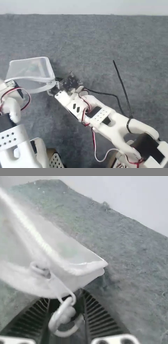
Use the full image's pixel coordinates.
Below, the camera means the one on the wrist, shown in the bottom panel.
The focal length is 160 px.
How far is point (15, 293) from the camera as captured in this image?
0.219m

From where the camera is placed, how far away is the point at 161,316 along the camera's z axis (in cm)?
23.3

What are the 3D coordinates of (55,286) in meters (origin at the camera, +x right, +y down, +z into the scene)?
(-0.021, 0.019, 0.113)

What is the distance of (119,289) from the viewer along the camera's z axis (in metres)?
0.257

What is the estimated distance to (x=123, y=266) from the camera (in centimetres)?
30.1

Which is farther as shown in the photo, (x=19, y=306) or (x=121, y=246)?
(x=121, y=246)

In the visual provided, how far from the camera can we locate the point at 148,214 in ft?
1.383

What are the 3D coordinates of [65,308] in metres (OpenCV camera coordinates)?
(-0.013, 0.033, 0.107)

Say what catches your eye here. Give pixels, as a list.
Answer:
- white zipper pull ring [62,316]

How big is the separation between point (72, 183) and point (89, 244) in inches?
13.12

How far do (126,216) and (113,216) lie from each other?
1.55 inches

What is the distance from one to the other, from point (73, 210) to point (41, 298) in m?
0.386

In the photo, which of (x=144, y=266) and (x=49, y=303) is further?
(x=144, y=266)

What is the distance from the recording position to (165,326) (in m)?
0.222

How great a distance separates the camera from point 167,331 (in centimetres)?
21.8

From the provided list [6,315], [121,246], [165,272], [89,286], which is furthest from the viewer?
[121,246]

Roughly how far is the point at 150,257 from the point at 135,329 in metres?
0.170

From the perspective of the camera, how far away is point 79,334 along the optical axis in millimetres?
180
